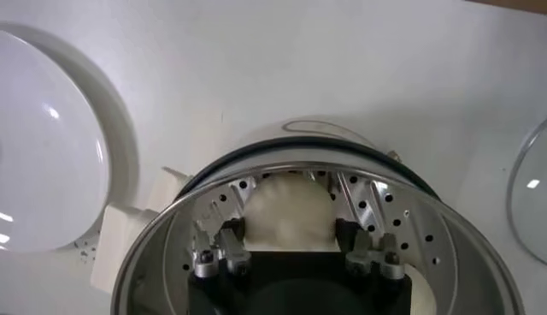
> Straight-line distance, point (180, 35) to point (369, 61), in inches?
About 9.4 inches.
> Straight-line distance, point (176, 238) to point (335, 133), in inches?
About 9.0 inches.
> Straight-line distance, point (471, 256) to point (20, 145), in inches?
About 21.9 inches.
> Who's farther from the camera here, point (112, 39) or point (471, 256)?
Point (112, 39).
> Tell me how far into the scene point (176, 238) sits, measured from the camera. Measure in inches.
About 10.5 inches.
